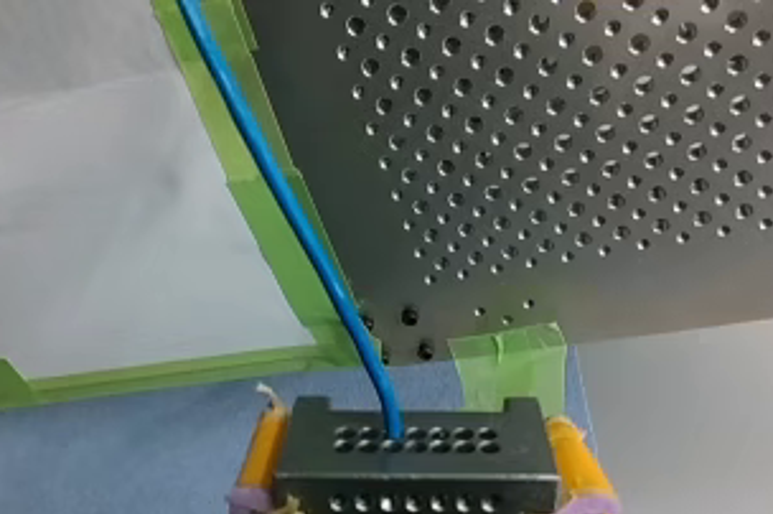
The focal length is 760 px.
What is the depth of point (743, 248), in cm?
40.8
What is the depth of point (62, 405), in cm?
64.5
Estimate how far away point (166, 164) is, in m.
0.421
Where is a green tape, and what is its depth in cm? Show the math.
Location: (509, 362)
Edges: (464, 383), (562, 367)
Size in the image = √((562 - 464)² + (383 - 367)²) = 99 px
Actual size ≈ 6.6 cm
Distance = focal length · actual size / size in the image = 760 · 6.6 / 99 = 50.7 cm
